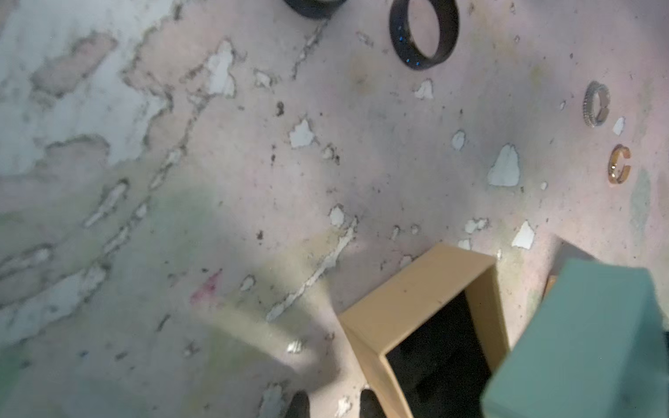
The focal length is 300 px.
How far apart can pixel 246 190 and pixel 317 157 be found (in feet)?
0.072

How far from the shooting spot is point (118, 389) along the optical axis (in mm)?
69

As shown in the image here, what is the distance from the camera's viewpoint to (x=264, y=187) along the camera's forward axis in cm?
8.1

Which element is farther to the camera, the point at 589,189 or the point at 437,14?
the point at 589,189

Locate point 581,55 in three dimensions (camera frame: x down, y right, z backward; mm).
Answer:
(-66, 115, -142)

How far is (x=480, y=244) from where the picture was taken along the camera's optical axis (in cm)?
12.5

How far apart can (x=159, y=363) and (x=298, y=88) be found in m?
0.076

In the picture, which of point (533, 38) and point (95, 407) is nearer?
point (95, 407)

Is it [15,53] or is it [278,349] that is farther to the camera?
[278,349]

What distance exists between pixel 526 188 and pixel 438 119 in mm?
62

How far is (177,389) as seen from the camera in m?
0.076

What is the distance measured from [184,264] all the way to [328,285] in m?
0.042

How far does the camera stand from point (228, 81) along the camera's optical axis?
74 mm

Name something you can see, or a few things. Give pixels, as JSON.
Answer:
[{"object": "gold-copper split ring", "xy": [618, 164]}, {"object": "pale silvery ring", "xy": [596, 103]}]

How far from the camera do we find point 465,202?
118mm

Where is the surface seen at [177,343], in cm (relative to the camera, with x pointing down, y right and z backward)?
(3.3, -4.0, -7.5)

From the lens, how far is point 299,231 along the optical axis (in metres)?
0.087

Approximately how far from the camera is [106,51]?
63 mm
